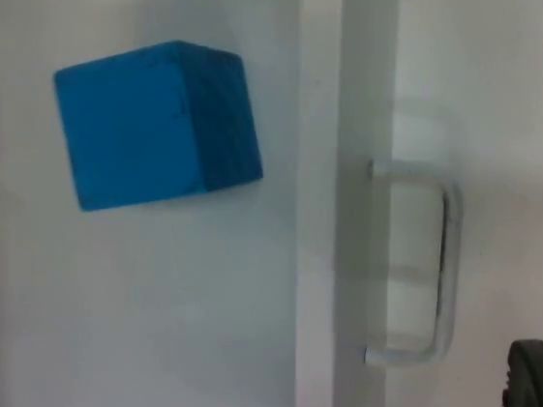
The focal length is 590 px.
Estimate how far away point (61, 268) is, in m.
0.30
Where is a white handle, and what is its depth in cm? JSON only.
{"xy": [399, 172], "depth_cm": 22.4}
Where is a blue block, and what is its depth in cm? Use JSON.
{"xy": [158, 121], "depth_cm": 20.2}
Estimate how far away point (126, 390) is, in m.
0.30
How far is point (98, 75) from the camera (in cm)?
20.8
